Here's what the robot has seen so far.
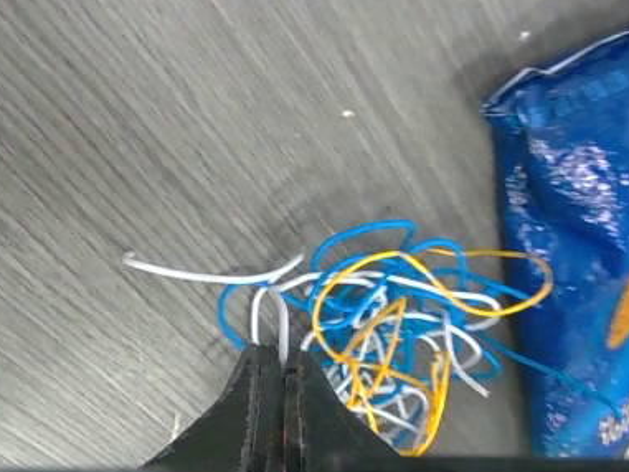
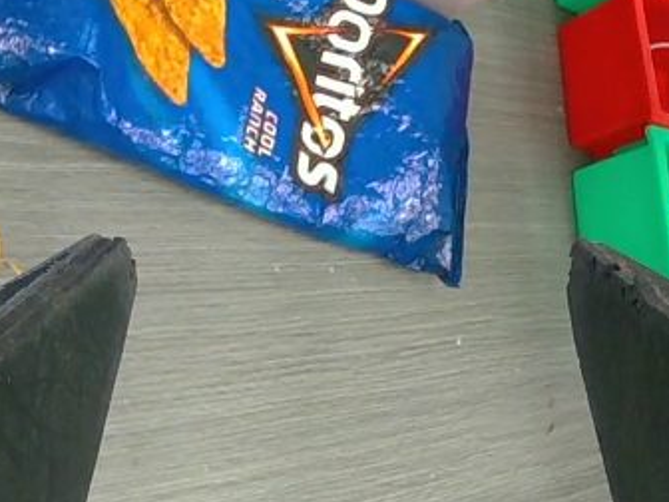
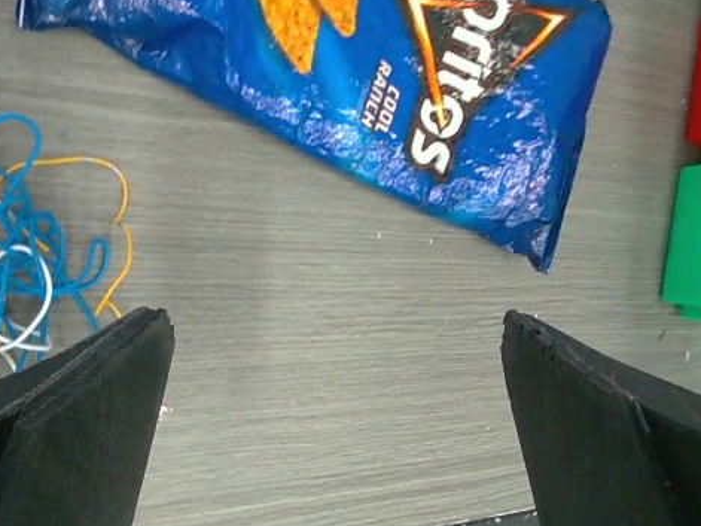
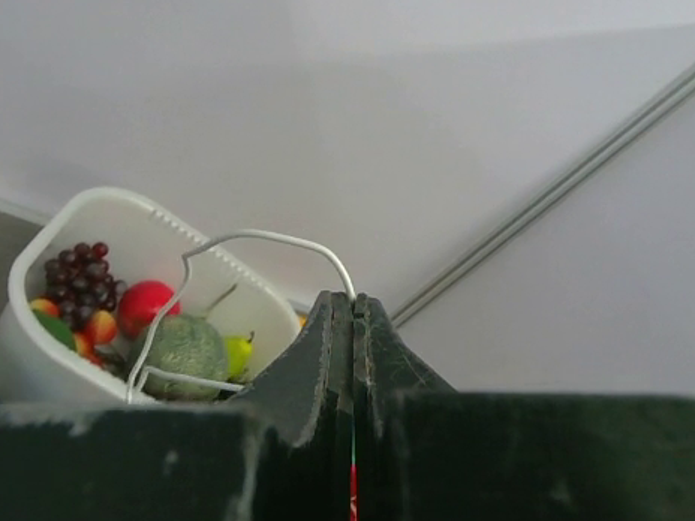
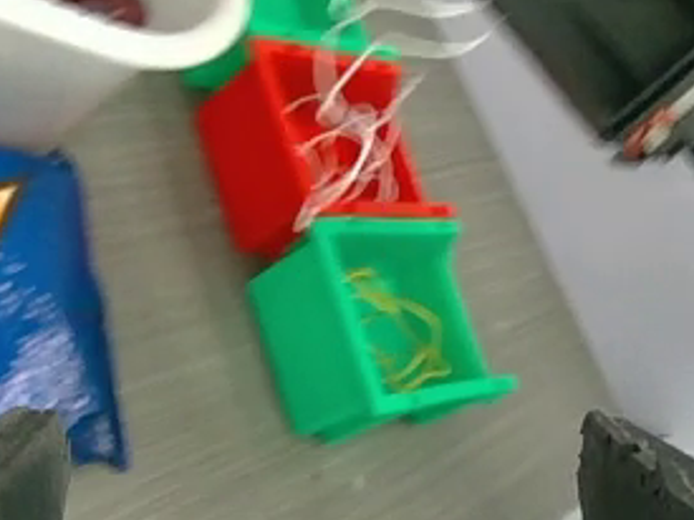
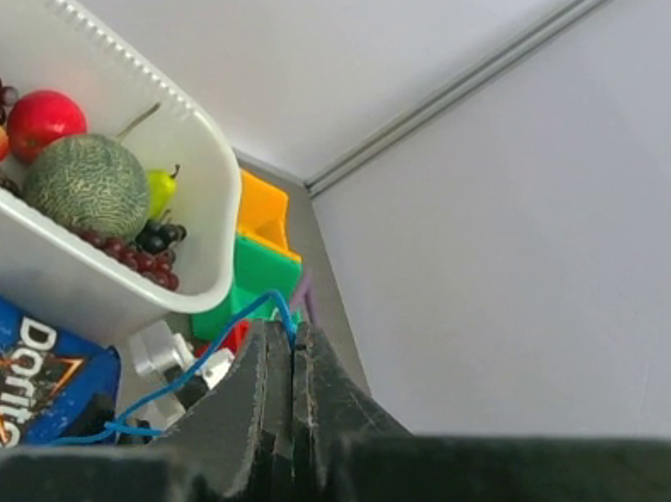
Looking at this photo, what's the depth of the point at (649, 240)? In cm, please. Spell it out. Eighty-nine centimetres.
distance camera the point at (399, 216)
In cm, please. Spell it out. One hundred thirteen centimetres.
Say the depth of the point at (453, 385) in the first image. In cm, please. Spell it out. Twenty-six centimetres.
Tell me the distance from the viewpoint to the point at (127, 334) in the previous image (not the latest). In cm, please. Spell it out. Fifty-four centimetres.
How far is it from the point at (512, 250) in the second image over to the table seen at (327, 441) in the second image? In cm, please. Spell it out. Eighteen centimetres.
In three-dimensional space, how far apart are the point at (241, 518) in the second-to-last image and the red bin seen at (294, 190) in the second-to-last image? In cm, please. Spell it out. Nineteen centimetres.
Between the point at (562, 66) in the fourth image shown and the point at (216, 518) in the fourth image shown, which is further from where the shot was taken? The point at (562, 66) in the fourth image shown.
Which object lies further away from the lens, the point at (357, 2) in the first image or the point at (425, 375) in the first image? The point at (425, 375) in the first image.
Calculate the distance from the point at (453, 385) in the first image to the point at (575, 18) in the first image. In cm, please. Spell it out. Fifteen centimetres.
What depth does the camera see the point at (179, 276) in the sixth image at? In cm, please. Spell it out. Sixty-eight centimetres.
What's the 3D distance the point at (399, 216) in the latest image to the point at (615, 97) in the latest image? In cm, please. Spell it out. Thirty-seven centimetres.
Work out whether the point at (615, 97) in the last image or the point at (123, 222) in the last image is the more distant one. The point at (615, 97) in the last image.
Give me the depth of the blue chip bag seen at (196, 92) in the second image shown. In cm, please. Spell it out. Thirty-seven centimetres.
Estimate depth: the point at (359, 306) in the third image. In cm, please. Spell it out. Thirty-three centimetres.
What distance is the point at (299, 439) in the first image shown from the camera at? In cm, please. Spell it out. Nine centimetres.
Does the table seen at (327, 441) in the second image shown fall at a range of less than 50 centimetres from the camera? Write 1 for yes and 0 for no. 1
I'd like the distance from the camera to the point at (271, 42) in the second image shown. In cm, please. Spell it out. Forty-one centimetres.
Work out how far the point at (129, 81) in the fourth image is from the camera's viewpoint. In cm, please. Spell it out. Seventy-three centimetres.
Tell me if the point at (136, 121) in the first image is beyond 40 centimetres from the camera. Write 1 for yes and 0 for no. 0
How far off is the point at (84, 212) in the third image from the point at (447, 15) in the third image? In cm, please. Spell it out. Twenty-one centimetres.
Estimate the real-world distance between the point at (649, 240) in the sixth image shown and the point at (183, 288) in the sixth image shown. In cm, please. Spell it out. Sixty-one centimetres.
